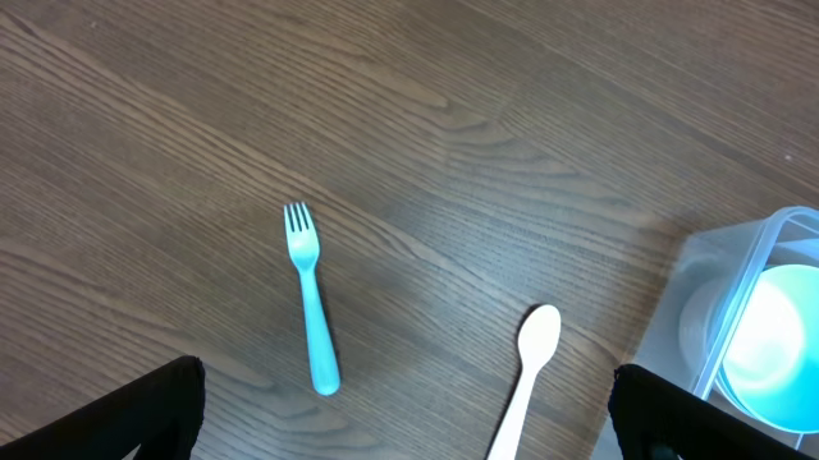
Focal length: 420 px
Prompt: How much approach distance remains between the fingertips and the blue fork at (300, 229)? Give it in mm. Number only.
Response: 239

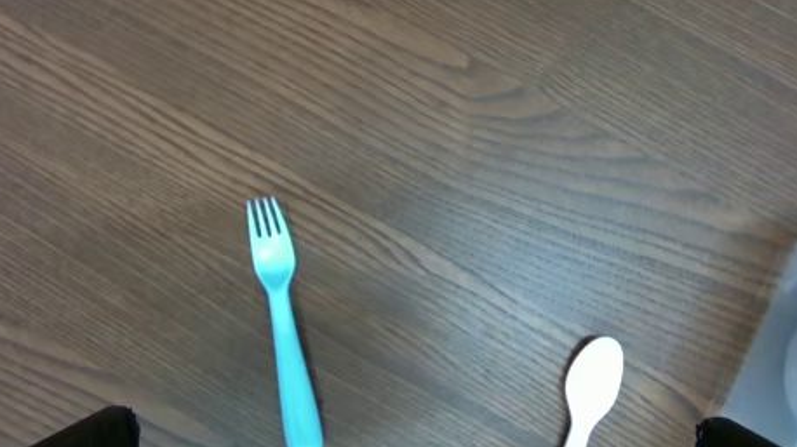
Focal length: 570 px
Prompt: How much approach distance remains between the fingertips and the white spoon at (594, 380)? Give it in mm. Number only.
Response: 202

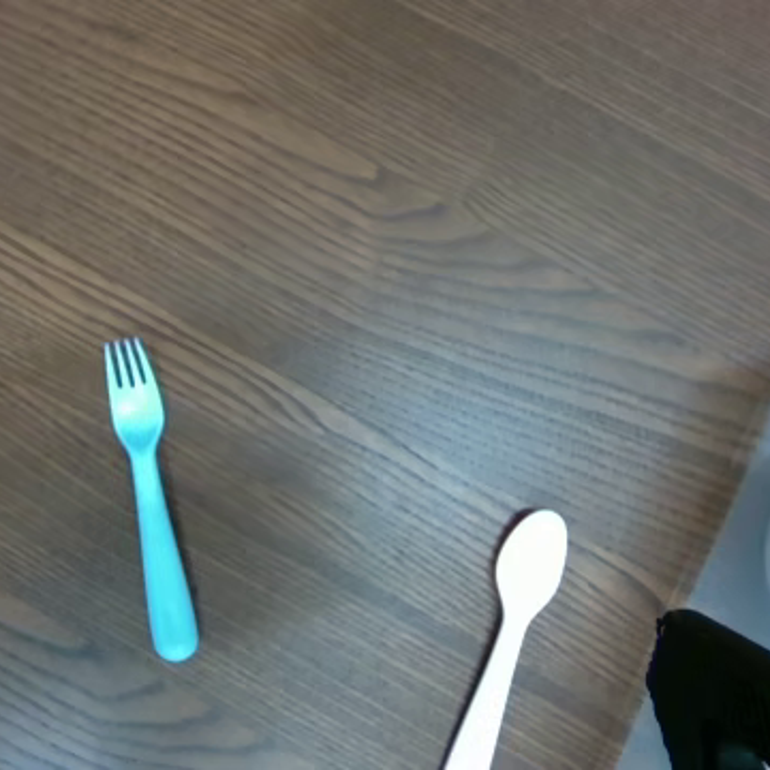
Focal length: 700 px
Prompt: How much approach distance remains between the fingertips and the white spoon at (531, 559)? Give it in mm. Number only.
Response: 203

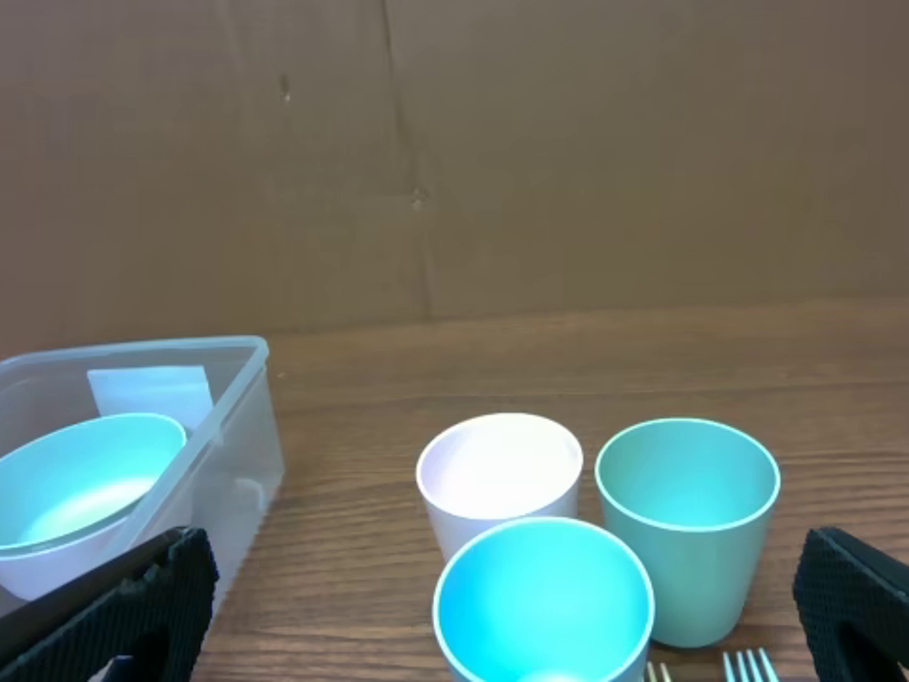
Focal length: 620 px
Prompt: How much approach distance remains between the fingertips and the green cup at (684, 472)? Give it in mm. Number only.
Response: 179

